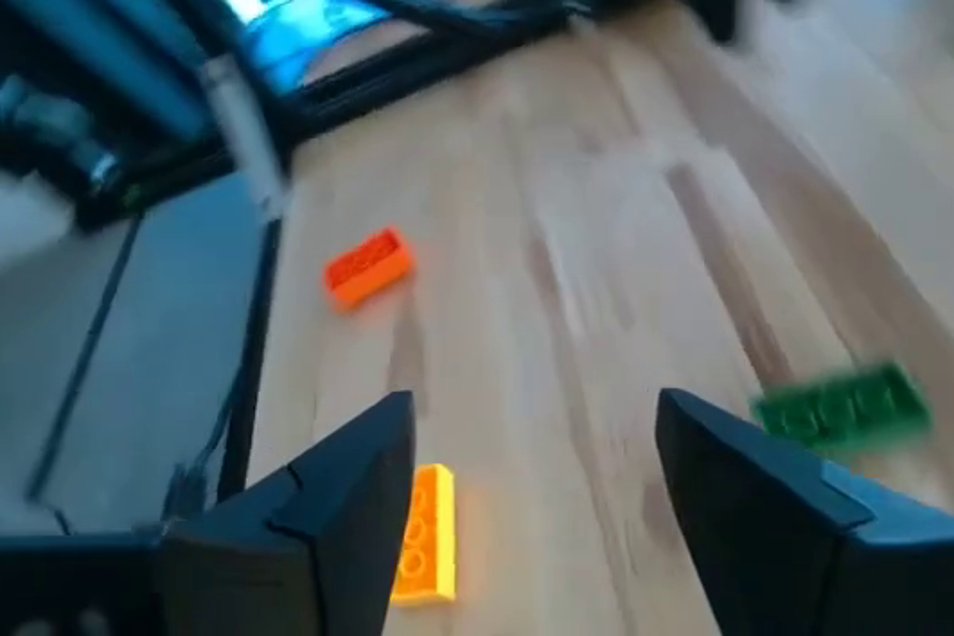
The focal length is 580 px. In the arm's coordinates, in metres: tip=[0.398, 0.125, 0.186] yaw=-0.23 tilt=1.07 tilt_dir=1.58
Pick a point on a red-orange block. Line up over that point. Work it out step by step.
Red-orange block: at (374, 265)
Going straight down, the gripper lands at: (691, 613)
Error right in the image ≈ -0.167 m
Error up in the image ≈ 0.233 m
Image right, in the arm's axes = (cos(yaw), sin(yaw)) = (cos(-0.23), sin(-0.23)) = (0.974, -0.228)
Image up, in the arm's axes = (-sin(yaw), cos(yaw)) = (0.228, 0.974)
Move = error right × image right + error up × image up = -0.167 × (0.974, -0.228) + 0.233 × (0.228, 0.974) = (-0.110, 0.265) m
Target = tip + move = (0.398, 0.125) + (-0.110, 0.265) = (0.288, 0.390) m
Length of the move = √((-0.110)² + 0.265²) = 0.287 m
Lined up to begin with (within 0.02 m)? 0.287 ≥ 0.02, so no
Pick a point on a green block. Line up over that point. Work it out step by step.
Green block: at (854, 410)
Going straight down, the gripper lands at: (691, 613)
Error right in the image ≈ 0.086 m
Error up in the image ≈ 0.070 m
Image right, in the arm's axes = (cos(yaw), sin(yaw)) = (cos(-0.23), sin(-0.23)) = (0.974, -0.228)
Image up, in the arm's axes = (-sin(yaw), cos(yaw)) = (0.228, 0.974)
Move = error right × image right + error up × image up = 0.086 × (0.974, -0.228) + 0.070 × (0.228, 0.974) = (0.100, 0.049) m
Target = tip + move = (0.398, 0.125) + (0.100, 0.049) = (0.498, 0.174) m
Length of the move = √(0.100² + 0.049²) = 0.111 m
Lined up to begin with (within 0.02 m)? 0.111 ≥ 0.02, so no
